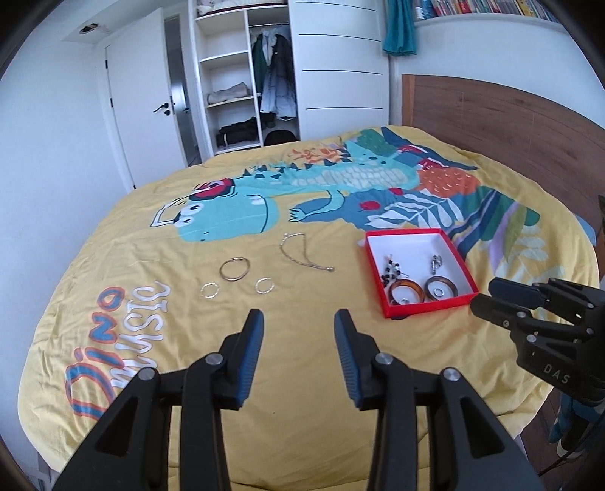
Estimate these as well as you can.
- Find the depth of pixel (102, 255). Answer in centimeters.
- Close to 59.4 cm.
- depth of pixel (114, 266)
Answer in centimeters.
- About 54.1 cm from the camera.
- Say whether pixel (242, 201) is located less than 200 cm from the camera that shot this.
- yes
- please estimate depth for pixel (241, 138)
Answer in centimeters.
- Roughly 156.9 cm.
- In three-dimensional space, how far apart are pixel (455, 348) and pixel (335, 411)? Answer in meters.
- Somewhere around 0.223 m.
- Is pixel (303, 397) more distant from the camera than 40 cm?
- no
